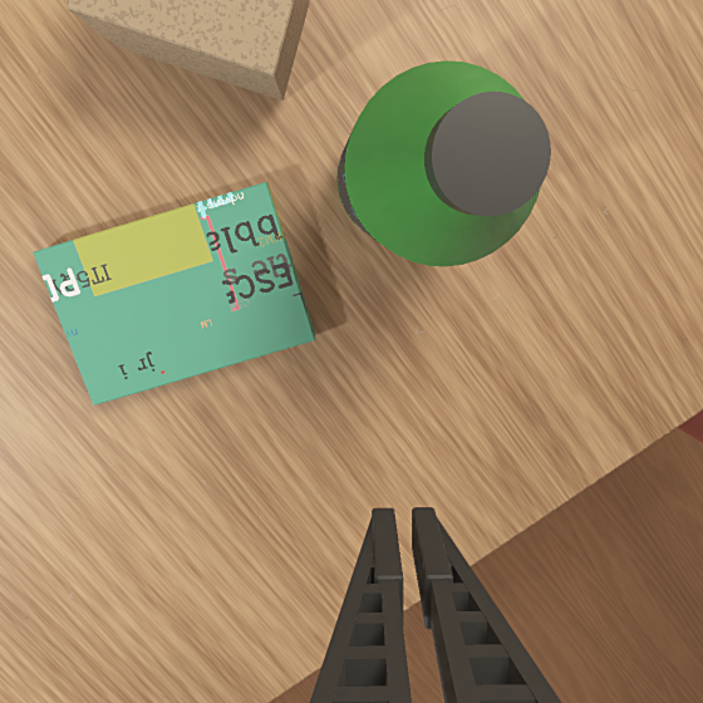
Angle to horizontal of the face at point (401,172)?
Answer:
63 deg.
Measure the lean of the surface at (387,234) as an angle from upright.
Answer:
27 deg.
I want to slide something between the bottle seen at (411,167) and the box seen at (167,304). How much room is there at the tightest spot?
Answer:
3.5 centimeters.
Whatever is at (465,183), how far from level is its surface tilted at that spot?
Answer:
0 deg.
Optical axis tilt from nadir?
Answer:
13 deg.
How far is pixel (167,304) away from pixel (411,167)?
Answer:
20.8 centimeters.
